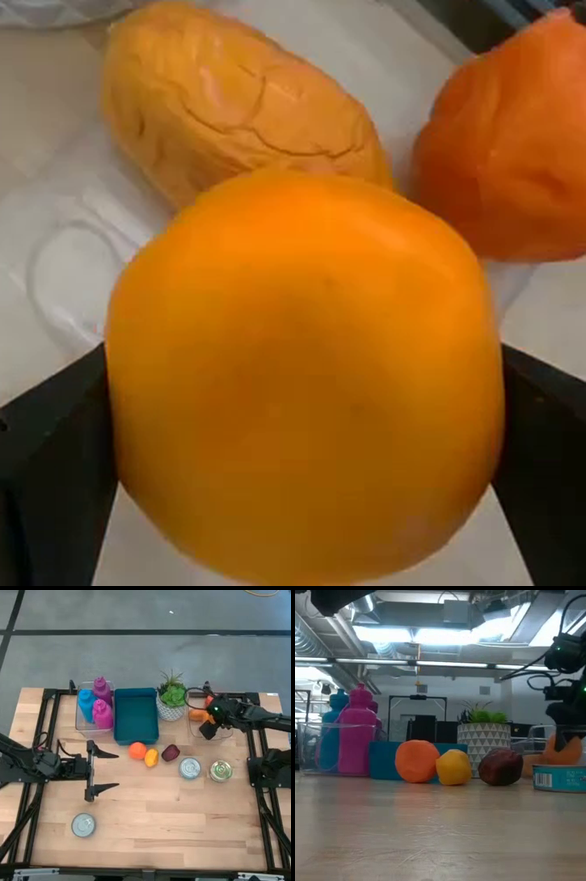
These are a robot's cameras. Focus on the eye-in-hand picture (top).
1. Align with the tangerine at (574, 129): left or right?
I'd say right.
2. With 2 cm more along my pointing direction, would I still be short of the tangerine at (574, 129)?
yes
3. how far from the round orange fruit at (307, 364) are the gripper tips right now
It's 2.7 cm.
